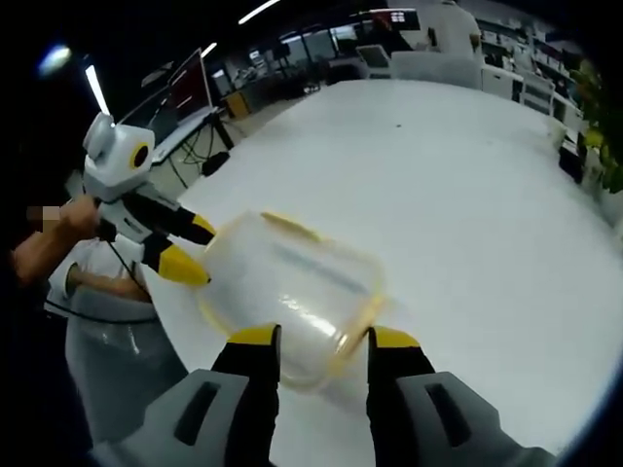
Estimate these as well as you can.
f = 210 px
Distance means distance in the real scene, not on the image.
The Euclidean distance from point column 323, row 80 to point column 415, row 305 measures 482.1 cm.
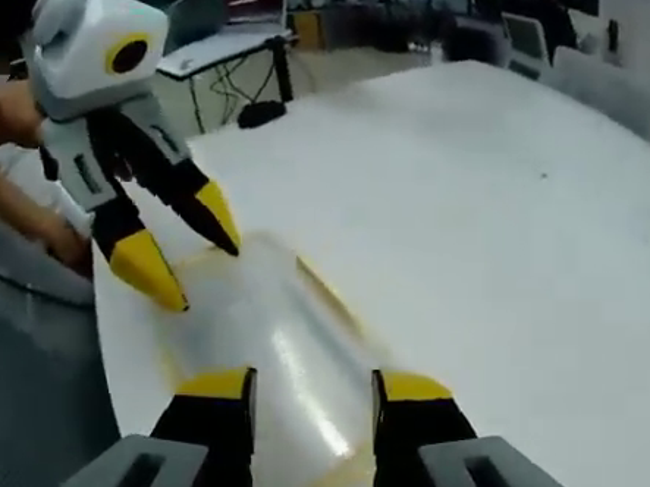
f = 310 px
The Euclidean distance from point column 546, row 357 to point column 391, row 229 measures 20.1 cm.
